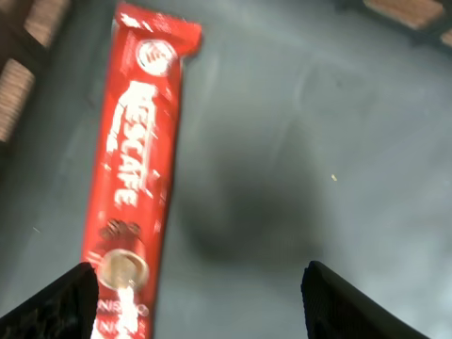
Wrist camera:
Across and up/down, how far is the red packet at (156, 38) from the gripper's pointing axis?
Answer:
1.7 centimetres to the left, 6.6 centimetres up.
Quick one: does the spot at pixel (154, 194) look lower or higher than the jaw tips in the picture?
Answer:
Higher.
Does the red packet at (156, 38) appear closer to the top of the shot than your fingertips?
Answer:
Yes.
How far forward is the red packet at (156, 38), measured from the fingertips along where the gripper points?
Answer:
6.2 centimetres.
